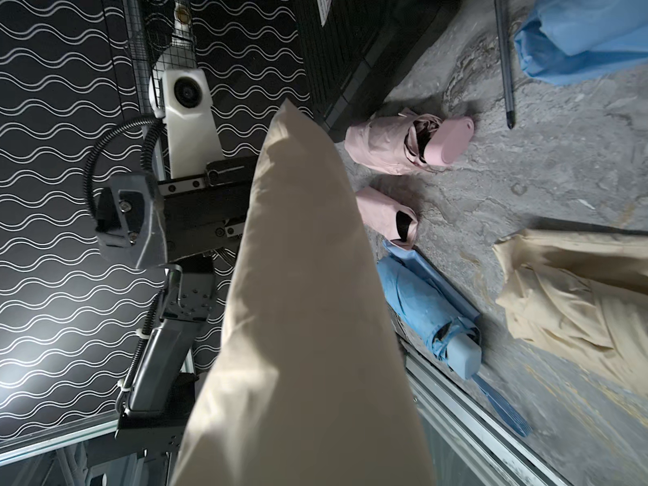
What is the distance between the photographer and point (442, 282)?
0.379 m

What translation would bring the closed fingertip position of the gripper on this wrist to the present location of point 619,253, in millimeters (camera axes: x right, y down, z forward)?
(225, -42, 126)

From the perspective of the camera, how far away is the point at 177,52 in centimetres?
45.1

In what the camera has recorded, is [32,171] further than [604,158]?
Yes

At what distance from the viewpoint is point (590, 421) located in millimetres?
259

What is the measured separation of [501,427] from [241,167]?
0.394m

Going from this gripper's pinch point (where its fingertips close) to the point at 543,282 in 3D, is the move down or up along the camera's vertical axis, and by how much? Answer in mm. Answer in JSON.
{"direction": "up", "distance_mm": 20}

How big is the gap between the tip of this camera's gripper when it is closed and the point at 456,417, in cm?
39.2

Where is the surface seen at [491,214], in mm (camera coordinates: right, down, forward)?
(180, -29, 313)

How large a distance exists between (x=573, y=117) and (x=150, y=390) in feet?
1.745

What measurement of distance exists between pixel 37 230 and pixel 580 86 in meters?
0.857

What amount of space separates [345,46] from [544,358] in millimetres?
419

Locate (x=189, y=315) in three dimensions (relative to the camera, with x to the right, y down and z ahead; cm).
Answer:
(-17.1, 8.5, 33.1)

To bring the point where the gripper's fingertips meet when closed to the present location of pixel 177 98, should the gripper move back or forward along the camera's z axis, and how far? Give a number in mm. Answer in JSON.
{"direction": "forward", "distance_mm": 121}

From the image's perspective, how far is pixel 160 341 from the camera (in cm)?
33.3

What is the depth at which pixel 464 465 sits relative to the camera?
0.214ft

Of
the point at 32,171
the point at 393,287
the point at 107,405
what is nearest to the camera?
the point at 393,287

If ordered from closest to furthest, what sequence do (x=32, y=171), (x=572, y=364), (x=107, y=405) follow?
1. (x=572, y=364)
2. (x=32, y=171)
3. (x=107, y=405)

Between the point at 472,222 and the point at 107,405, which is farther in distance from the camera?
the point at 107,405

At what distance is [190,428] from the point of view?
2.39 inches

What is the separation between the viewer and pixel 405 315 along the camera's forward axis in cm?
38.4

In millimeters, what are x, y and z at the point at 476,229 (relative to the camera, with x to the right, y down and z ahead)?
(174, -15, 331)

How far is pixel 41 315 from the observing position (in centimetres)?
55.1

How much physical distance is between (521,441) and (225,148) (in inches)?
27.59

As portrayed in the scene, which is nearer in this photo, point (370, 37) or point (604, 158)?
point (604, 158)

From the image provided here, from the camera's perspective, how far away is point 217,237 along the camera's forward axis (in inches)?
9.27

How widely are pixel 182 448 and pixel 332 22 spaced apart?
50.0cm
